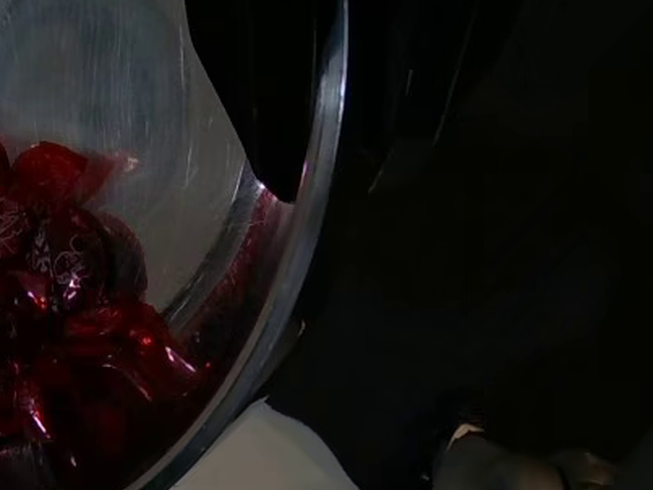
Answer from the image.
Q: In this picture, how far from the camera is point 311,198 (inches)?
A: 3.7in.
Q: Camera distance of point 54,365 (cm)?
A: 15.2cm or so.
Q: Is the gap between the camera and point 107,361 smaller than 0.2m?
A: Yes
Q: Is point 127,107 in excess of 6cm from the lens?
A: Yes
